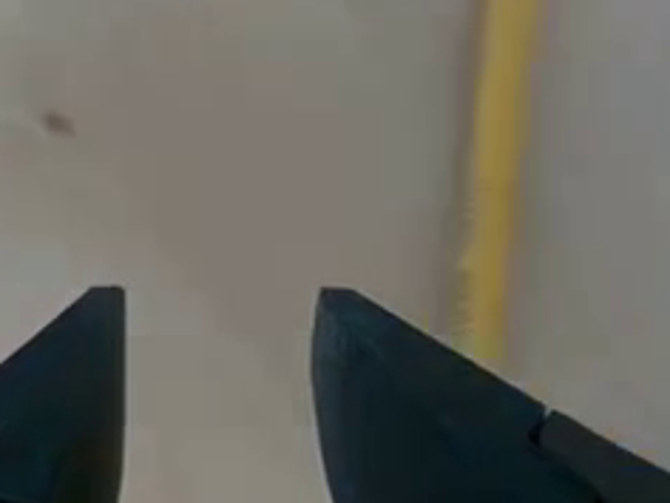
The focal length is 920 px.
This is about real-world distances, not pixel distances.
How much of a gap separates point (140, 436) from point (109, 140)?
0.06 metres

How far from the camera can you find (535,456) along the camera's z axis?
0.241 feet

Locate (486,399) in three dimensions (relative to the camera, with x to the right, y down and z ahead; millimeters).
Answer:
(12, 12, 83)

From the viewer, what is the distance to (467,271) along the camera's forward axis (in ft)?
0.57

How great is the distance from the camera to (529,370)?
18.2 cm

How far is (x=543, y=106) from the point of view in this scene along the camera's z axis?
0.551 ft

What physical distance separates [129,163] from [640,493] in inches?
4.13

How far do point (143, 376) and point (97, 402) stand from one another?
0.273 ft

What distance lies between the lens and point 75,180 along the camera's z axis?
0.15m

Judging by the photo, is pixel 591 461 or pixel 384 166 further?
pixel 384 166

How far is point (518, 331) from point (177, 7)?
0.09m

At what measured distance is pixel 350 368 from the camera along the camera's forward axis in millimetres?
91

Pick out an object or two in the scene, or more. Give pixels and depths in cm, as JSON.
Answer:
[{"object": "yellow pencil", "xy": [506, 106], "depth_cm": 16.6}]

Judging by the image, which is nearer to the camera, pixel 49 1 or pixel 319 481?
pixel 49 1

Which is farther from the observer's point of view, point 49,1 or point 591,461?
point 49,1

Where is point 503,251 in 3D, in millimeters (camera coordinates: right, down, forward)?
(28, 0, 174)

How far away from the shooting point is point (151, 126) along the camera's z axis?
15.3cm

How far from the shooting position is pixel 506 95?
16.6 centimetres
